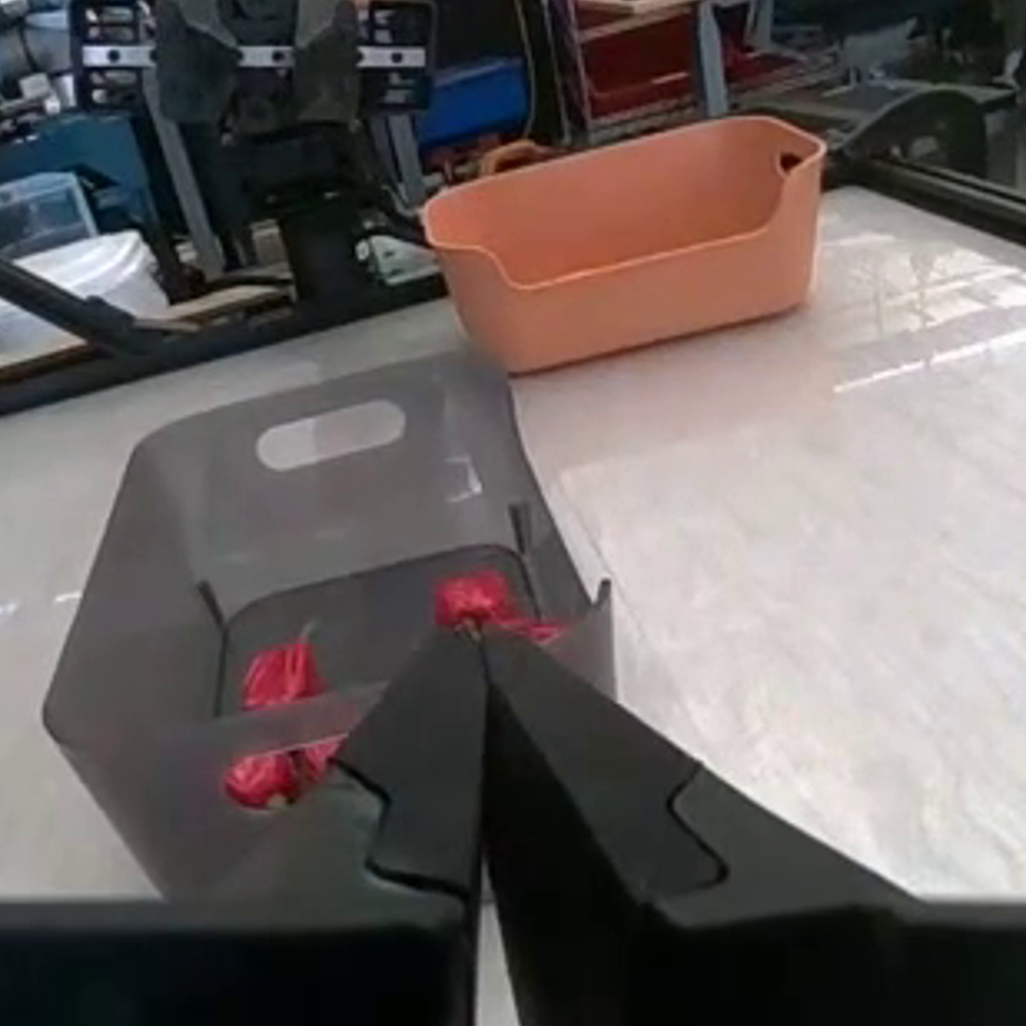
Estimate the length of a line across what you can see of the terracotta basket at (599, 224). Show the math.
True span ≈ 18.4 cm
Edges: (449, 289), (817, 199)
Apparent span = √((817 − 449)² + (289 − 199)²) = 379 px
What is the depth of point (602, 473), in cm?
46.3
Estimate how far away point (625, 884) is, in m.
0.062
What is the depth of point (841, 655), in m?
0.326
